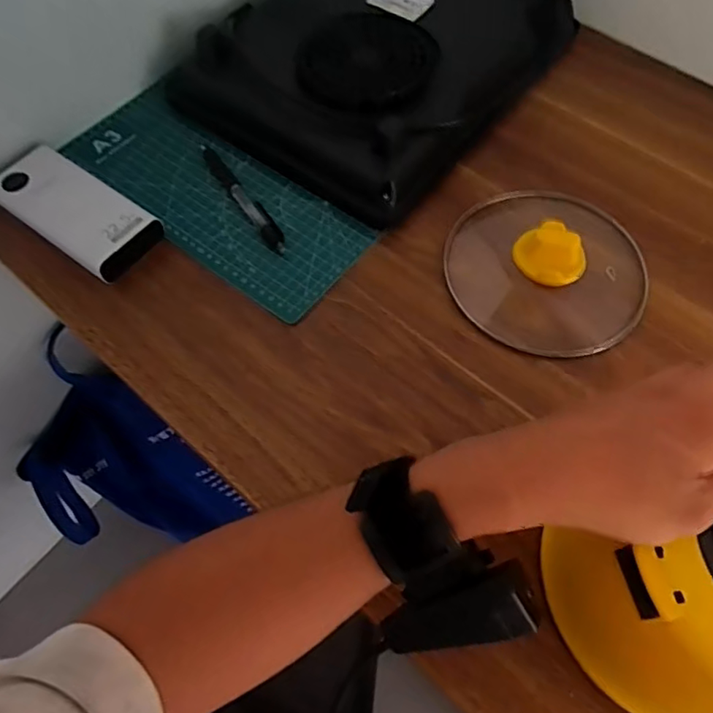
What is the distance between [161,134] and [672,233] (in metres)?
0.470

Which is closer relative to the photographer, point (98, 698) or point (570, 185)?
point (98, 698)

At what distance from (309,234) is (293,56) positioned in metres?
0.177

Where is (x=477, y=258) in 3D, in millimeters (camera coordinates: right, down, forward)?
(101, -81, 480)

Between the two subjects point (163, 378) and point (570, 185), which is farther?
point (570, 185)

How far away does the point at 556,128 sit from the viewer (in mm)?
548

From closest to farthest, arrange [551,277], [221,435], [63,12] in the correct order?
[221,435]
[551,277]
[63,12]

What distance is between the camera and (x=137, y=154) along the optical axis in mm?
533

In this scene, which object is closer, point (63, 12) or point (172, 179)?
point (172, 179)

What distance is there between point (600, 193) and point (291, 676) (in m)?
0.498

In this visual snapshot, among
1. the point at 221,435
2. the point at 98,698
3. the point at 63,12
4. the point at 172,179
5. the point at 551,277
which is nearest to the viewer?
the point at 98,698

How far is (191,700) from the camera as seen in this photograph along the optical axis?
0.874 feet

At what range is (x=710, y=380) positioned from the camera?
0.284 m

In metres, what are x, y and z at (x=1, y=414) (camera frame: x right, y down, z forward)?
(-0.475, 0.078, 0.769)

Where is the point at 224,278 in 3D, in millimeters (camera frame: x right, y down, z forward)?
(-106, -63, 465)

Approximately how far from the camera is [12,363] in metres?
0.719

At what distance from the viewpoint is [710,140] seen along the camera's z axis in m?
0.555

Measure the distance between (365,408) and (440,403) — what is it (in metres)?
0.054

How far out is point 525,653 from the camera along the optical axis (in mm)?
341

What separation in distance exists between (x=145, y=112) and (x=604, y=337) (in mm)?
470

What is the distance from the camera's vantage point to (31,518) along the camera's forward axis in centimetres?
98.7

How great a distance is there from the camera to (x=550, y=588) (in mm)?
354

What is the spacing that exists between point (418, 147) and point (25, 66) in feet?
1.530
